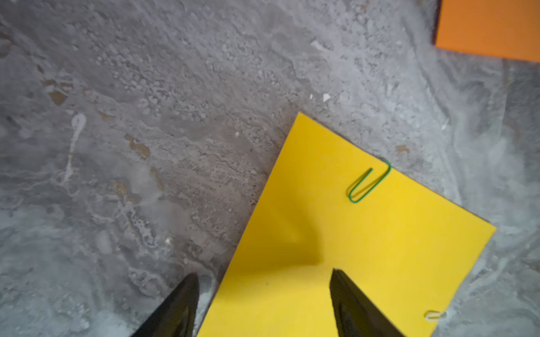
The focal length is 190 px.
Input: If the green paperclip at (355,201) and the orange document at (484,27) swapped places, which way would the orange document at (484,27) have to move across the image, left or right?
Output: Left.
Input: If a pointer landed on the green paperclip at (355,201) when it was meant for the orange document at (484,27), which direction would correct it, left or right?
Output: Right.
Input: If you slide a sheet of paper down over the printed photo from its top edge, which of the yellow document at (405,242) or the orange document at (484,27) gets hidden first?
Output: The orange document.
